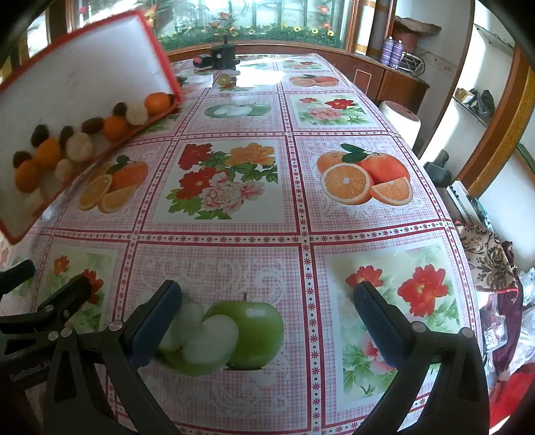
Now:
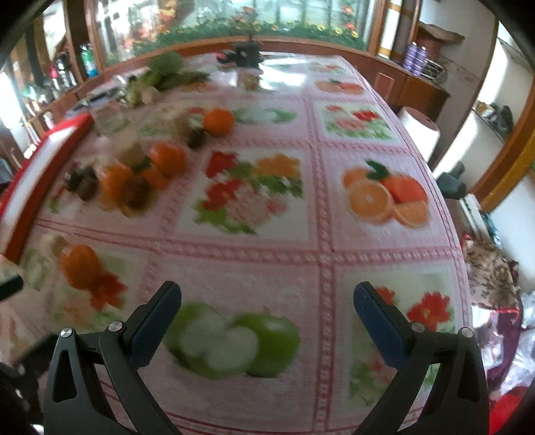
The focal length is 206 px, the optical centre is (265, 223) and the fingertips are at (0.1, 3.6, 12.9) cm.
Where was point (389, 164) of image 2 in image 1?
[365, 146]
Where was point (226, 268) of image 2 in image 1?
[201, 254]
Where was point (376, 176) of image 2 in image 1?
[352, 158]
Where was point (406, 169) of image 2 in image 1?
[384, 148]
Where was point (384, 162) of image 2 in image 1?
[361, 144]
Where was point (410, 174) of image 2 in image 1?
[389, 153]
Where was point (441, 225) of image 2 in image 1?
[427, 198]
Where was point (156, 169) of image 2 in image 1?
[133, 166]
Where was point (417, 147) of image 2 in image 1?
[394, 128]
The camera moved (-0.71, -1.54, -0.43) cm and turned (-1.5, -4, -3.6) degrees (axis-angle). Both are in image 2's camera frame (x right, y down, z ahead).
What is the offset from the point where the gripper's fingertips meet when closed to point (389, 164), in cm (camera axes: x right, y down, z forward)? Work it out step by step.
Match in image 1: (365, 146)
Lens distortion: noticeable, but triangulation still works here
With the camera's turn undone = (365, 146) rotated by (1.5, 4, 3.6) degrees = (390, 144)
Shift in y = 144 − 164 = -20 px
Pixels from centre = 144 − 223 = -79 px
Depth = (focal length × move down − pixels from centre × move ahead) / shift = (206 × (-1.54) − (-79) × (-0.43)) / (-20) = (-317.24 − 33.97) / (-20) = -351.21 / (-20) = 17.6 cm
Right of the camera ≈ 12.5 cm
Down from the camera ≈ -5.9 cm
From the fingertips = (right, down, depth) − fingertips = (12.5, -5.9, 17.6) − (0.1, 3.6, 12.9) = (12.4, -9.5, 4.7) cm
Would closing now pinch that exact spot? no
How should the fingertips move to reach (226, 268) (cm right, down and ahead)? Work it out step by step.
Match in image 1: (201, 254)
Lens distortion: small
With the camera's turn undone = (201, 254) rotated by (1.5, 4, 3.6) degrees = (215, 244)
Shift in y = 244 − 268 = -24 px
Pixels from centre = 244 − 223 = 21 px
Depth = (focal length × move down − pixels from centre × move ahead) / shift = (206 × (-1.54) − 21 × (-0.43)) / (-24) = (-317.24 − (-9.03)) / (-24) = -308.21 / (-24) = 12.8 cm
Right of the camera = (x − centre x) × depth / focal length = (226 − 265) × 12.8 / 206 = -2.4 cm
Down from the camera = (y − centre y) × depth / focal length = (268 − 223) × 12.8 / 206 = 2.8 cm
From the fingertips = (right, down, depth) − fingertips = (-2.4, 2.8, 12.8) − (0.1, 3.6, 12.9) = (-2.5, -0.8, -0.1) cm
Would closing now pinch that exact spot? maybe
